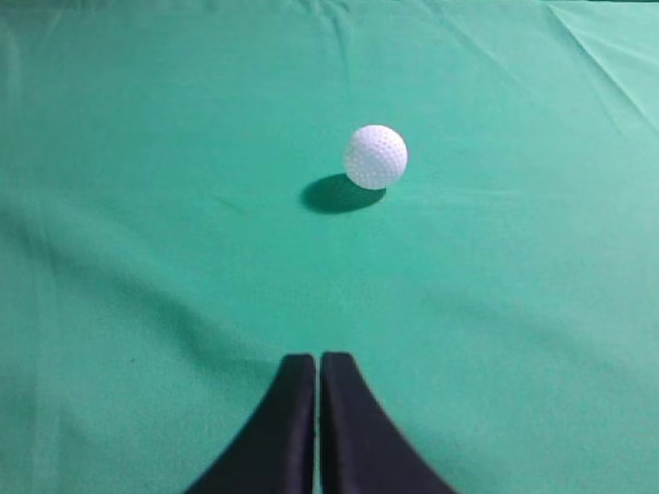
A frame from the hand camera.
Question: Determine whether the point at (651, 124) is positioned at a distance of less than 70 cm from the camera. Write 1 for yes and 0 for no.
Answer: 1

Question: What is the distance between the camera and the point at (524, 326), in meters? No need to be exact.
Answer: 0.29 m.

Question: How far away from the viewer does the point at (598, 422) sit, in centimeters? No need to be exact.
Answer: 26 cm.

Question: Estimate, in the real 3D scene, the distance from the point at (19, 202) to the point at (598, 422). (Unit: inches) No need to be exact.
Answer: 12 in.

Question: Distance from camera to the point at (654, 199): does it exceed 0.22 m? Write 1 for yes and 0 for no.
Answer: 1

